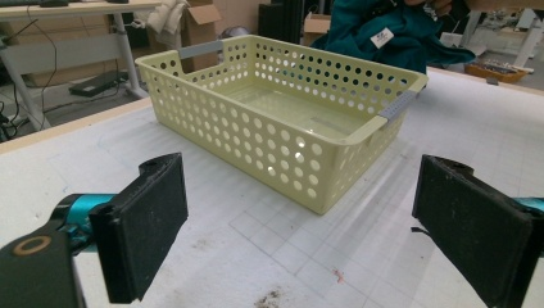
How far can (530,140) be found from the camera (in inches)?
15.02

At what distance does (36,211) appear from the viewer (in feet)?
0.804

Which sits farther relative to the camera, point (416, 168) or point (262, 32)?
point (262, 32)

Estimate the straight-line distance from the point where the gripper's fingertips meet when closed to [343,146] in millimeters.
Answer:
95

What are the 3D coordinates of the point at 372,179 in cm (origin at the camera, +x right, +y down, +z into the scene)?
(10.8, 2.7, 29.9)

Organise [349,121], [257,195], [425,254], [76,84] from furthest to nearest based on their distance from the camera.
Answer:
1. [76,84]
2. [349,121]
3. [257,195]
4. [425,254]

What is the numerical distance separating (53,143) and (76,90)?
1991mm

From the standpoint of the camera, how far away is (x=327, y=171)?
218mm

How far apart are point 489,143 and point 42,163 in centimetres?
54.7

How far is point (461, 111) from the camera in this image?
1.491 ft

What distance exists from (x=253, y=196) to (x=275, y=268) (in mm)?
80

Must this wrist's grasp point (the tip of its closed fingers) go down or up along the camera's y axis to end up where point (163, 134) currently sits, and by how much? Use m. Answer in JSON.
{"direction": "up", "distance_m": 0.033}

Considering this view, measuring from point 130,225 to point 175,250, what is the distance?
0.170 meters

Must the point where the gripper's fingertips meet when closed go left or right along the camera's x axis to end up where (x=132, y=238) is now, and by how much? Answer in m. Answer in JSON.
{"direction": "left", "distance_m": 0.042}

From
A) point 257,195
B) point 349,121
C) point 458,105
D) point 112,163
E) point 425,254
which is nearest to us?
point 425,254

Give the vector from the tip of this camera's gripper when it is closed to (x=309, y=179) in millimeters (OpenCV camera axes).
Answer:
(22, 14, 122)

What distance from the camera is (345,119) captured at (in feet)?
1.327

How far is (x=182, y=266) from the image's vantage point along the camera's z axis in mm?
206

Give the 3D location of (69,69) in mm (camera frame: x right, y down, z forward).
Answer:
(-1500, -625, 2047)

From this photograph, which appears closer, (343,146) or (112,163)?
(343,146)

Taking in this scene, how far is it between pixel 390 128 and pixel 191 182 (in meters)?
0.223

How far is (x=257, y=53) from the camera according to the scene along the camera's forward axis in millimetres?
469

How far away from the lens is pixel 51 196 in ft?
0.851

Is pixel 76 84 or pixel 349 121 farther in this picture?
pixel 76 84

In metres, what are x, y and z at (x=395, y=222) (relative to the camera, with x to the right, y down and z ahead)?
(0.111, 0.061, 0.249)

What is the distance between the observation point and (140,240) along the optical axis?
0.067m

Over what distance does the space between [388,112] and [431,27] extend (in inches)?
11.82
